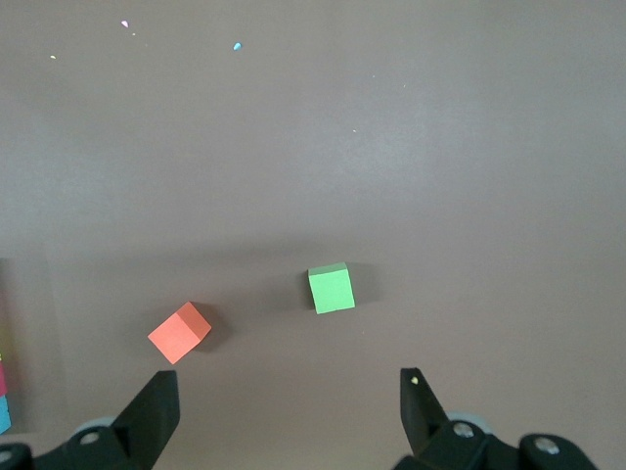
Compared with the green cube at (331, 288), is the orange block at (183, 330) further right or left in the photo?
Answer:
left
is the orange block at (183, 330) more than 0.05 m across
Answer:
yes
